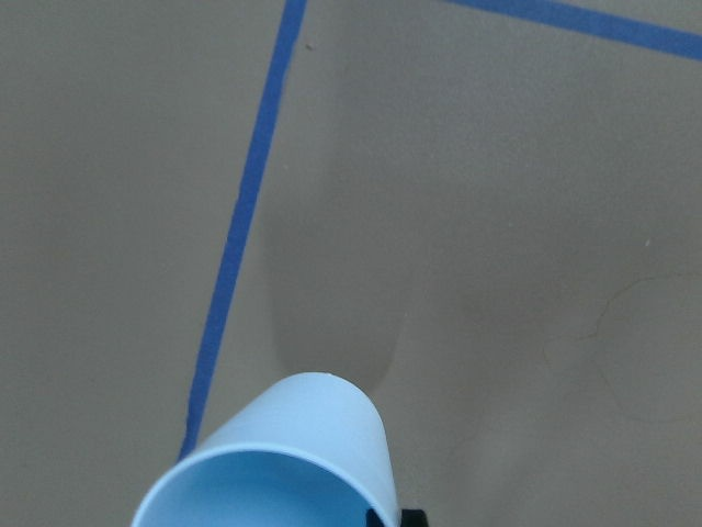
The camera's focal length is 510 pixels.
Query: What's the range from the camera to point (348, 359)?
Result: 0.25 m
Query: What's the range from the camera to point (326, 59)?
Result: 0.24 m
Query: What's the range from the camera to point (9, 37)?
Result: 0.25 m
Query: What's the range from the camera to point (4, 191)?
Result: 0.26 m
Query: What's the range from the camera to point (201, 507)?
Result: 0.16 m
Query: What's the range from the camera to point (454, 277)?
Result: 0.24 m
